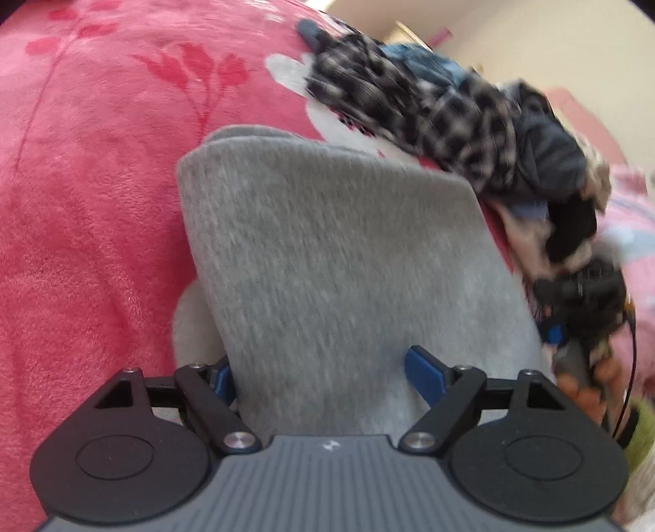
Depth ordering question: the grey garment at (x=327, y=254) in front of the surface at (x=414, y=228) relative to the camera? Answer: yes
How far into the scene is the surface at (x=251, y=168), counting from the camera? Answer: approximately 13.5 cm
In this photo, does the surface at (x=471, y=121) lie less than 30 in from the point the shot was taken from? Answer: yes
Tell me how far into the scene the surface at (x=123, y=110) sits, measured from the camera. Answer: approximately 15.4 cm
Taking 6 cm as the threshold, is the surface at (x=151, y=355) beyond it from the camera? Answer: yes
